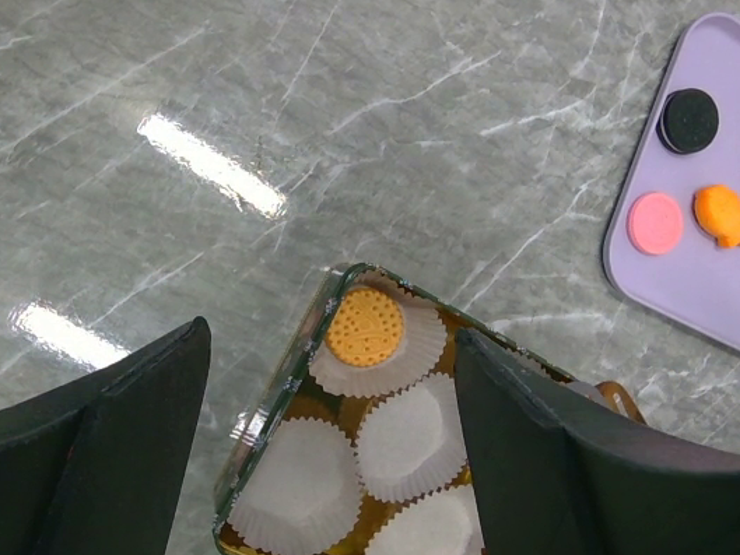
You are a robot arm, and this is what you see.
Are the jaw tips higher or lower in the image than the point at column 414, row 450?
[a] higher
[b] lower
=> [a]
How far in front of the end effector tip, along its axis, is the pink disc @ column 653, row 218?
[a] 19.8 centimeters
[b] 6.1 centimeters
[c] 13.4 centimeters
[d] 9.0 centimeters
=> [a]
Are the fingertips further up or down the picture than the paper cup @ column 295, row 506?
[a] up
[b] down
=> [a]
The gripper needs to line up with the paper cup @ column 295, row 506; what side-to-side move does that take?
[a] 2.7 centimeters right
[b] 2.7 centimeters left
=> [b]
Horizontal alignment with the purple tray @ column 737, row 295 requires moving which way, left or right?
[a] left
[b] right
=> [b]
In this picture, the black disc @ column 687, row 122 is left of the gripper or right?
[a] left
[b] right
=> [b]
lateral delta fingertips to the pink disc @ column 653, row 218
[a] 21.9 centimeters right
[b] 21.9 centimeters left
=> [a]
